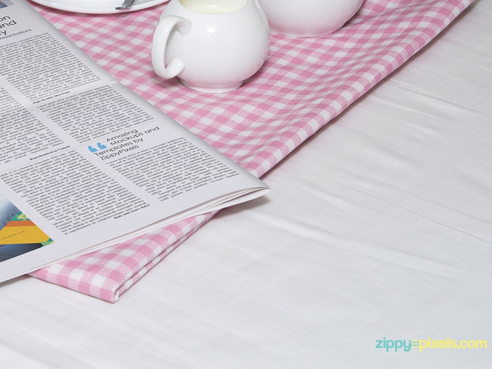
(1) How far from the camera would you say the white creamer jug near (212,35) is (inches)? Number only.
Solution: 34.0
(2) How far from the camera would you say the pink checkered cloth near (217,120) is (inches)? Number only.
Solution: 34.6
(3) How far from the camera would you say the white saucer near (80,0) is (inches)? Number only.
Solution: 39.1
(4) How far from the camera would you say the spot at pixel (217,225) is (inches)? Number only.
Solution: 31.8
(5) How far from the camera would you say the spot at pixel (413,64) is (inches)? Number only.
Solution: 36.9
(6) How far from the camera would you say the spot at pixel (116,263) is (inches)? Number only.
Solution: 30.2
